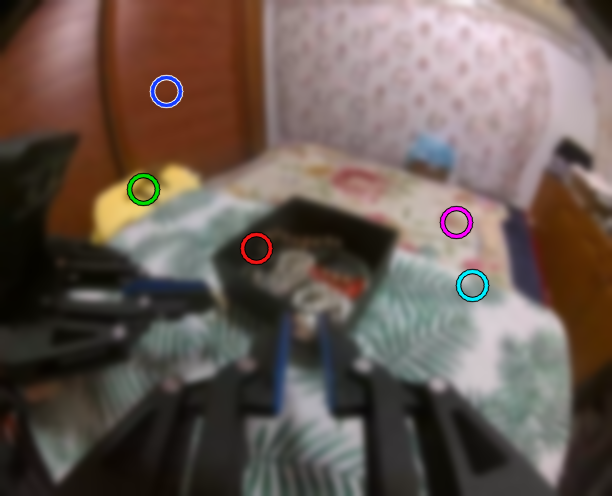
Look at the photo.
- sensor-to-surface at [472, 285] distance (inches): 9
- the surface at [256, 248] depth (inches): 10
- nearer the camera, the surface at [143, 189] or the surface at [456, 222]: surface at [143, 189]
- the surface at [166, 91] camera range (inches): 28
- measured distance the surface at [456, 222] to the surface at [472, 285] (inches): 30
